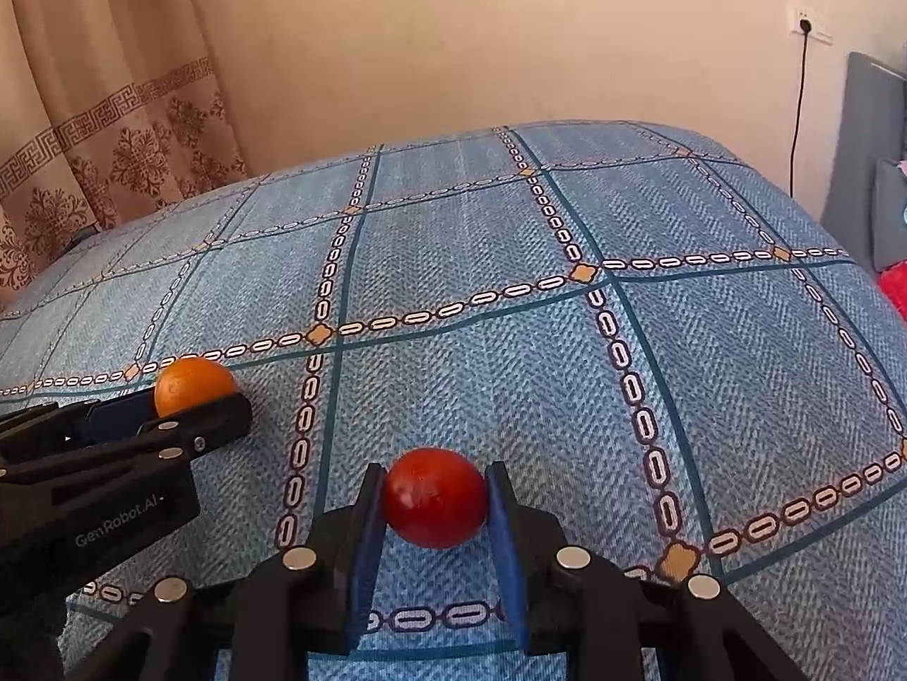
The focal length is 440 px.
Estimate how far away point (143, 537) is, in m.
0.083
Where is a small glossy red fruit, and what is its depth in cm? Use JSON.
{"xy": [434, 499], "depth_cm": 10.6}
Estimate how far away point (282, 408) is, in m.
0.176
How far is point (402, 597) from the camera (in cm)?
11.6
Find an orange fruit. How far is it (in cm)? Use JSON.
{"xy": [191, 381], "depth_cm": 15.9}
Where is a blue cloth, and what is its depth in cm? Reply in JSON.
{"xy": [602, 308], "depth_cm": 17.3}
